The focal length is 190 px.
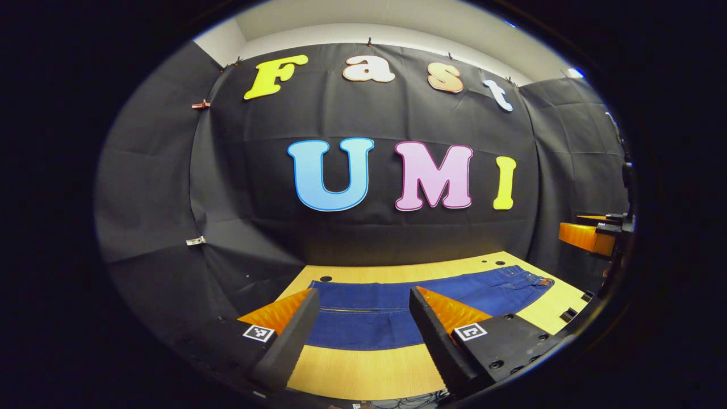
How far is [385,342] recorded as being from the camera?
0.34 m

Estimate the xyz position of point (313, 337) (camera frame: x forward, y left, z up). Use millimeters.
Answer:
(359, 133, -396)

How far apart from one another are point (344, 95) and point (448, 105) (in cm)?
45.1

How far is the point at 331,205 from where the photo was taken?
71.3cm

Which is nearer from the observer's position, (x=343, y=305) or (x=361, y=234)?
(x=343, y=305)

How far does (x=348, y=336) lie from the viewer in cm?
37.3

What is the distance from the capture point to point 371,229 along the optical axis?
0.76 meters

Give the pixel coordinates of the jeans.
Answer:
(397,307)

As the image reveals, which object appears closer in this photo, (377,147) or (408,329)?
(408,329)

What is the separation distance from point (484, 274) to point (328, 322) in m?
0.69

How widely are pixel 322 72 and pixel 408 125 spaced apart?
0.47 m

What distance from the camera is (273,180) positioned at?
682 mm

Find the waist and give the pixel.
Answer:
(528, 278)

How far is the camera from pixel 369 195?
0.71m

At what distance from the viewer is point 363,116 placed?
62.5 cm

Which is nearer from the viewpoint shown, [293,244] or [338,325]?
[338,325]

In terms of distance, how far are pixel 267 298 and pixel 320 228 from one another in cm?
47.0

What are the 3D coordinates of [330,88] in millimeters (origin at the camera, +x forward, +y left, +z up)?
(587, 134, 557)

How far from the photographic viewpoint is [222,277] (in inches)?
23.91
